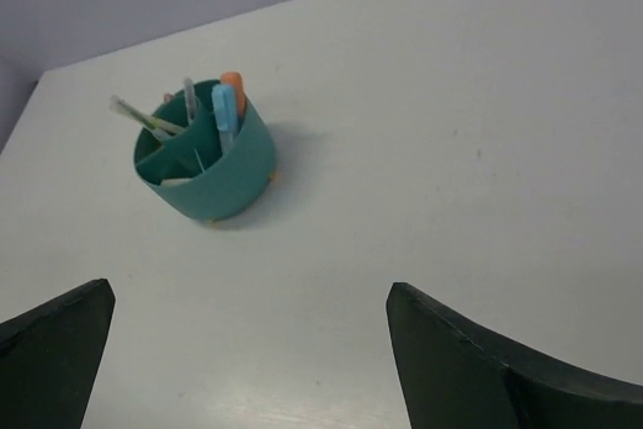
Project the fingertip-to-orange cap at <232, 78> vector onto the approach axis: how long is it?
35.4 cm
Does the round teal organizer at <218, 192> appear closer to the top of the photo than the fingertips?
yes
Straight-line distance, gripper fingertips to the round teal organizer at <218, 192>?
36.8 cm
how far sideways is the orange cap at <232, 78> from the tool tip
3.1 cm left
